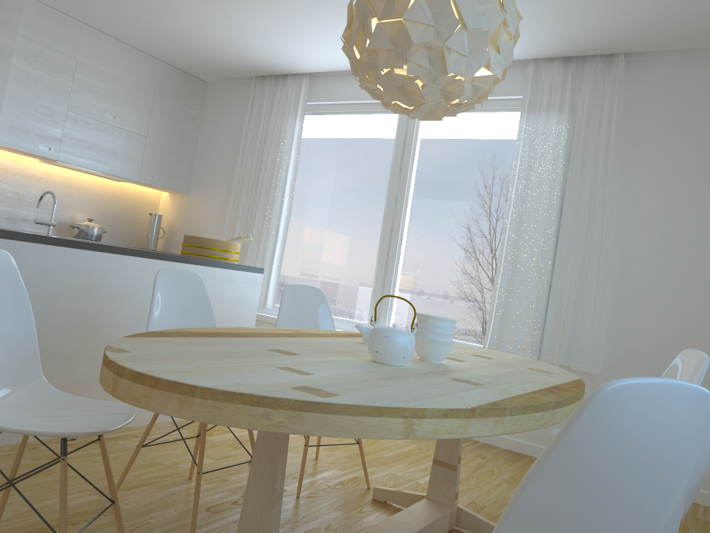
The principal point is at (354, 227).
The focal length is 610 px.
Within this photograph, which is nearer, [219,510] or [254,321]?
[219,510]

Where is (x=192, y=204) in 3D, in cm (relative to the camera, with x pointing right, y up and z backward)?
(-161, 23, -607)

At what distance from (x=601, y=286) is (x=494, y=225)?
91 centimetres

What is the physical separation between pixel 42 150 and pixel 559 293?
4026mm

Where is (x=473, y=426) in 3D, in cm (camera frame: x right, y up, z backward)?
(26, -44, -137)

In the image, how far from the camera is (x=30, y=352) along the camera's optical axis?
192 cm

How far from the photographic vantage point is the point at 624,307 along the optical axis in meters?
3.89

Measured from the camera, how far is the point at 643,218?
12.8 feet

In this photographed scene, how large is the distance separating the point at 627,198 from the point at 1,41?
14.5ft

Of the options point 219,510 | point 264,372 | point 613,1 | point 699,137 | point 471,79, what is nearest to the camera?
point 264,372

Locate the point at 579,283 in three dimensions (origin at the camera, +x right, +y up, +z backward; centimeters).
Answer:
(145, -36, -397)

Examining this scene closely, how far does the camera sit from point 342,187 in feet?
17.3

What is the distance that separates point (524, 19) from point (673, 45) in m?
0.95

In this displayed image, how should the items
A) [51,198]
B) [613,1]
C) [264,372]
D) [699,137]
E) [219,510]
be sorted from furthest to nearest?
[51,198], [699,137], [613,1], [219,510], [264,372]

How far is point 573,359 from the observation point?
3.92 meters

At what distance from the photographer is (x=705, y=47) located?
378 cm

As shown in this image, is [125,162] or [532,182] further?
[125,162]

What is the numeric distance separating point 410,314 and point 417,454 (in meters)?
1.31

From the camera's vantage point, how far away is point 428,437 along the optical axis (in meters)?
1.30

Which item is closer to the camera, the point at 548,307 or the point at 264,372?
the point at 264,372

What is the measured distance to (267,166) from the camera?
18.1ft

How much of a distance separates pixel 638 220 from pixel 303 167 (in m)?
2.83

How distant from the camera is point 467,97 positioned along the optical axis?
2.17 meters
